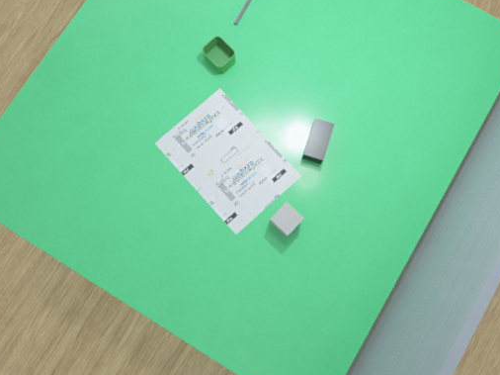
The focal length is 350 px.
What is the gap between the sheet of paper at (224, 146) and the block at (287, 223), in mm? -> 25mm
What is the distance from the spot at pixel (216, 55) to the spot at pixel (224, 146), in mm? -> 235mm
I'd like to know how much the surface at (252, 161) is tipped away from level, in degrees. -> 0°
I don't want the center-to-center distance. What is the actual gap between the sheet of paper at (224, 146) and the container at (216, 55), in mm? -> 37mm
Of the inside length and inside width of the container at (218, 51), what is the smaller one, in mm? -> 55mm
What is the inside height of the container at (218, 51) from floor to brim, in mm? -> 33mm
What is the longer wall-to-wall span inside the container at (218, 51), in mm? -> 65mm
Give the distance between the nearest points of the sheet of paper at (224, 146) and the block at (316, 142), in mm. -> 29mm
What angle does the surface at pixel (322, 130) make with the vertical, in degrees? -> 90°
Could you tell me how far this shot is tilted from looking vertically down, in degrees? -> 11°
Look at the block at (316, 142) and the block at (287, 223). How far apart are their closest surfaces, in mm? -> 121mm
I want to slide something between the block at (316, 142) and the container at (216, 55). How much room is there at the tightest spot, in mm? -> 246mm
